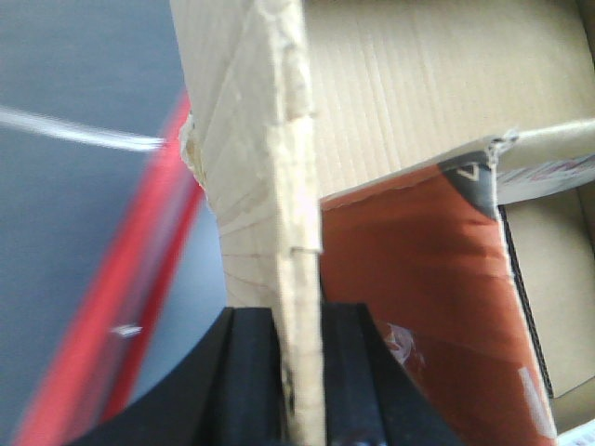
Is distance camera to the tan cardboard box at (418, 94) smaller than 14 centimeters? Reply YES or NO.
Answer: NO
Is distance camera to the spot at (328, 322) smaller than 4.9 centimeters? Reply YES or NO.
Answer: NO
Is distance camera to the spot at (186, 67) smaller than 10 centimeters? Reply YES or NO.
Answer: NO
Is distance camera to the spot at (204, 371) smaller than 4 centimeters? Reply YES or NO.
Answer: NO
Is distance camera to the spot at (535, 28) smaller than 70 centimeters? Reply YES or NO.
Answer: YES
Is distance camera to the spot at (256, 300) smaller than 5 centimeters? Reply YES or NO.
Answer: NO
